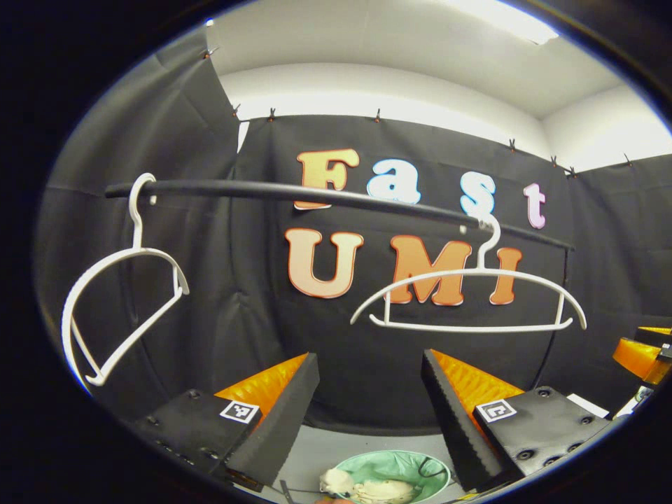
Taking depth into account, the spot at pixel column 461, row 253 and the spot at pixel column 194, row 255 are 103.6 centimetres apart.
Seen from the camera, the spot at pixel column 194, row 255 lies at a depth of 73.7 centimetres.
The scene depth at the spot at pixel column 405, row 120 is 90.9 centimetres.
The distance from the spot at pixel column 275, row 181 to the spot at pixel column 378, row 129 is 54.5 centimetres.
